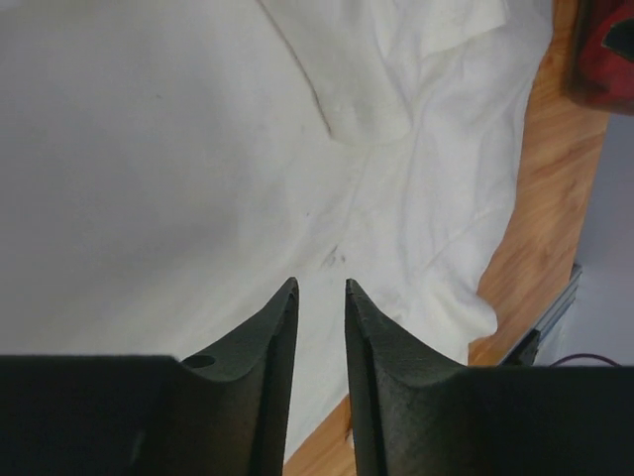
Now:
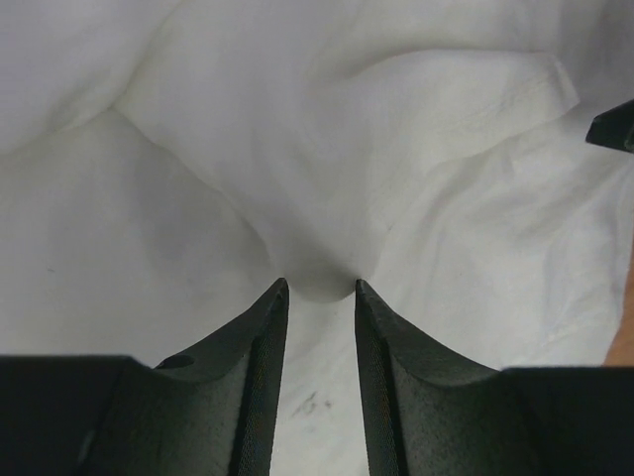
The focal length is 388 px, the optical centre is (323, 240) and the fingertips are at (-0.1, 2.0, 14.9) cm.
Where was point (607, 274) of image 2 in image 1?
[509, 166]
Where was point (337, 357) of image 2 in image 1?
[353, 215]
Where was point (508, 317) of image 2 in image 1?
[454, 195]
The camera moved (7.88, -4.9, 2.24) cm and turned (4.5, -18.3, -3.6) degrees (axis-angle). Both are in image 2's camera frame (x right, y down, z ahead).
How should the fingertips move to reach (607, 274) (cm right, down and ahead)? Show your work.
Match in image 1: (509, 166)
Lens distortion: small
Corrected for the turn = (509, 166) rotated by (-4.5, 18.3, 3.6) degrees = (697, 202)
Shift in x = 697 − 607 = 90 px
Pixels from centre = 697 − 323 = 374 px
Depth = (focal length × move right − pixels from centre × move ahead) ÷ shift = (388 × 7.88 − 374 × 2.24) ÷ 90 = (3057.44 − 837.76) ÷ 90 = 2219.68 ÷ 90 = 24.7 cm
Right of the camera ≈ 18.4 cm
Down from the camera ≈ 2.2 cm
Offset = (right, down, depth) − fingertips = (18.4, 2.2, 24.7) − (-0.1, 2.0, 14.9) = (18.5, 0.2, 9.8) cm
Is that point where the fingertips would close? no
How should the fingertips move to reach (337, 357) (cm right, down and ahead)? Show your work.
Match in image 1: (353, 215)
Lens distortion: small
Corrected for the turn = (353, 215) rotated by (-4.5, 18.3, 3.6) degrees = (486, 251)
Shift in x = 486 − 337 = 149 px
Pixels from centre = 486 − 323 = 163 px
Depth = (focal length × move right − pixels from centre × move ahead) ÷ shift = (388 × 7.88 − 163 × 2.24) ÷ 149 = (3057.44 − 365.12) ÷ 149 = 2692.32 ÷ 149 = 18.1 cm
Right of the camera = (x − centre x) × depth ÷ focal length = (337 − 323) × 18.1 ÷ 388 = 0.7 cm
Down from the camera = (y − centre y) × depth ÷ focal length = (357 − 240) × 18.1 ÷ 388 = 5.5 cm
Offset = (right, down, depth) − fingertips = (0.7, 5.5, 18.1) − (-0.1, 2.0, 14.9) = (0.8, 3.5, 3.2) cm
Is that point where the fingertips would close? no
